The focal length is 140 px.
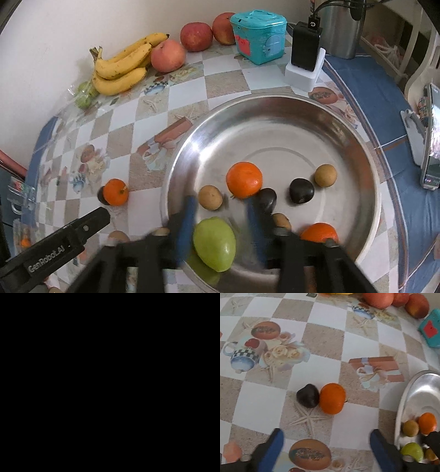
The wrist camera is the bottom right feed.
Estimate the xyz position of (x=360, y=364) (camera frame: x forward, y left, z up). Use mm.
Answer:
(211, -48, 28)

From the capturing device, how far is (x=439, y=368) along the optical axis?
0.877 feet

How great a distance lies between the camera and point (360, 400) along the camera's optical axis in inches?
7.47

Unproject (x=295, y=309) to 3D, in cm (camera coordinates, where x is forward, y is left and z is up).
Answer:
(22.7, 6.3, 13.7)

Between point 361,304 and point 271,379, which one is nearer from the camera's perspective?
point 271,379

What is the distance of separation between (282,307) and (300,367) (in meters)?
0.14

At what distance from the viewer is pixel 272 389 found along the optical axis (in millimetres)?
170

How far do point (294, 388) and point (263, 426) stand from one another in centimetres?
6.4

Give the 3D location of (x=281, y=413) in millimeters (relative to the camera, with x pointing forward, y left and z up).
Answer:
(162, 61, -39)

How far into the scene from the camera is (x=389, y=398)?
201mm

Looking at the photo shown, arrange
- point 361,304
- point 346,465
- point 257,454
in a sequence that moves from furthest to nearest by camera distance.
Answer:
point 361,304 > point 346,465 > point 257,454

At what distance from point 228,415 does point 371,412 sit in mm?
199

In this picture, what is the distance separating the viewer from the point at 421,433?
0.19 metres

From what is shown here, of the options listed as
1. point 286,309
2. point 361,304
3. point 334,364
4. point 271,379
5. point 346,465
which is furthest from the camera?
point 361,304

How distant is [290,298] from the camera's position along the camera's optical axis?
0.24 meters

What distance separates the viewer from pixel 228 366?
0.17 metres

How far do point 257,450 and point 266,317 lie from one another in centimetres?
22.2

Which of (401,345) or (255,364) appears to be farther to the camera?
(401,345)

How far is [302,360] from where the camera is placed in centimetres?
19.3

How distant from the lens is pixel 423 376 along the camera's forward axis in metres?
0.20

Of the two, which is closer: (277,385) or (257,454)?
(257,454)

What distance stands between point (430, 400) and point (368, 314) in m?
0.21

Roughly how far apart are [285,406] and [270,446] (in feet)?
0.31
